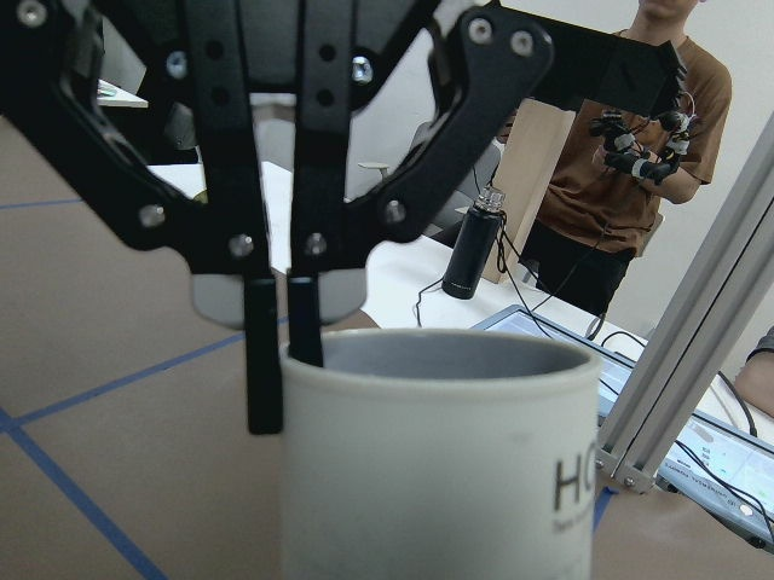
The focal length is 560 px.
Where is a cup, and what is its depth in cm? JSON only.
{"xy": [439, 447], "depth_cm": 11.6}
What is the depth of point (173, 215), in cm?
12.7
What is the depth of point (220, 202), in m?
0.126
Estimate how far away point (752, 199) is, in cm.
45.2
